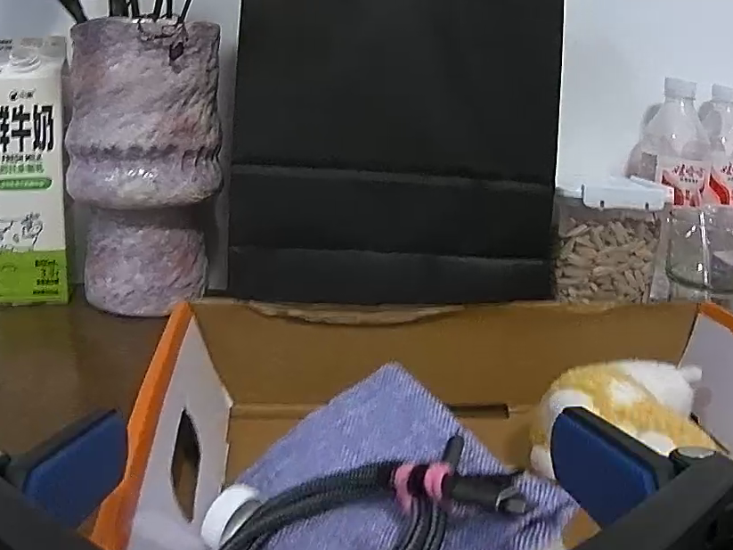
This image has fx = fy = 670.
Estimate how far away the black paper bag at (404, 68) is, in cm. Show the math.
True size ≈ 25.2 cm
Opposite edges: (238, 61), (560, 76)
Size in pixels = √((560 - 238)² + (76 - 61)²) = 322 px
Distance = focal length × true size / size in pixels = 670 × 25.2 / 322 = 52.4 cm
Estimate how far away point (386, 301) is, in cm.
53.2
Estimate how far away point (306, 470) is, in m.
0.271
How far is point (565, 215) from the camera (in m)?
0.527
